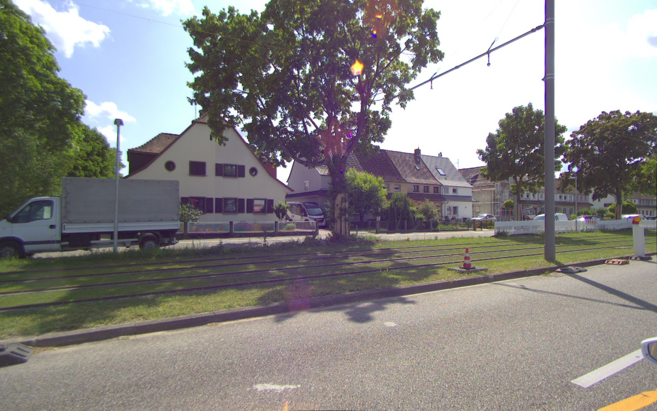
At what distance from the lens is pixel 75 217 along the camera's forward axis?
1187cm

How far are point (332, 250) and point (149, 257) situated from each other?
6.53m

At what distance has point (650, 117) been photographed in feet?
111

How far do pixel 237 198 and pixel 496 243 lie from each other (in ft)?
66.4

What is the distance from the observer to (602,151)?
32664 mm

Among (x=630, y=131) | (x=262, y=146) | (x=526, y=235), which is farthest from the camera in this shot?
(x=630, y=131)

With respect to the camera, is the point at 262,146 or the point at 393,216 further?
the point at 393,216

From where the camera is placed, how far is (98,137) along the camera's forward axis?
38.8 metres

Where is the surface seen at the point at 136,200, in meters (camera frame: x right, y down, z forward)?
(-7.44, -0.26, 12.87)

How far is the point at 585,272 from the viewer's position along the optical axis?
8.96 metres

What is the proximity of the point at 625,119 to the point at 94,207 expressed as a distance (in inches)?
1672

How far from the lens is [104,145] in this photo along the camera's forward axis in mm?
39480

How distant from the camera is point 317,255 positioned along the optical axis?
11834 millimetres

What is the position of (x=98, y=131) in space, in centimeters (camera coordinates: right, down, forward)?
(-2740, -870, 3975)

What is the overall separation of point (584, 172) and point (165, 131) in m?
40.4

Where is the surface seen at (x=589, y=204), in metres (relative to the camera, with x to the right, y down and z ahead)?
(54.05, -0.72, 70.50)

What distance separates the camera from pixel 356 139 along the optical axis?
1911cm

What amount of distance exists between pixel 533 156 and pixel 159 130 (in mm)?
30232

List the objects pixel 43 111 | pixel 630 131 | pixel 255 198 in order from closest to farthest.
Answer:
pixel 43 111
pixel 255 198
pixel 630 131

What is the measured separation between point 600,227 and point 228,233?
1271 inches

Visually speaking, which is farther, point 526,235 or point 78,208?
point 526,235

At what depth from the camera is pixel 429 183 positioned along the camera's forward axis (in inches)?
1829

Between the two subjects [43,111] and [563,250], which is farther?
[563,250]
